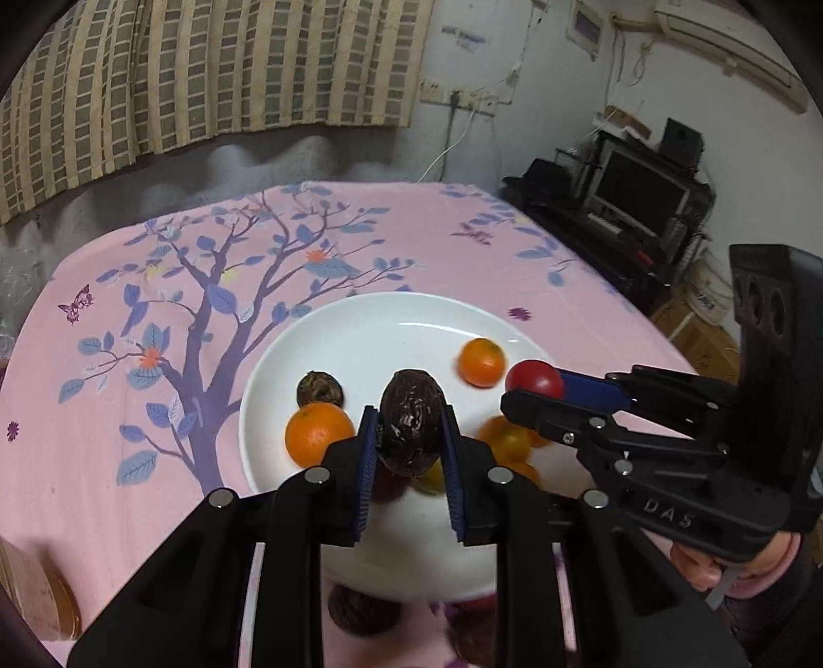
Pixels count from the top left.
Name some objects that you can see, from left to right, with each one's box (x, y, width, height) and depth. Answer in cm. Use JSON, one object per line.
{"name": "white plate", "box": [239, 292, 346, 309], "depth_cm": 16.3}
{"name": "yellow cherry tomato", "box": [413, 459, 32, 35], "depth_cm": 17.7}
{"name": "black computer monitor", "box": [590, 145, 99, 92], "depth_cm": 99.3}

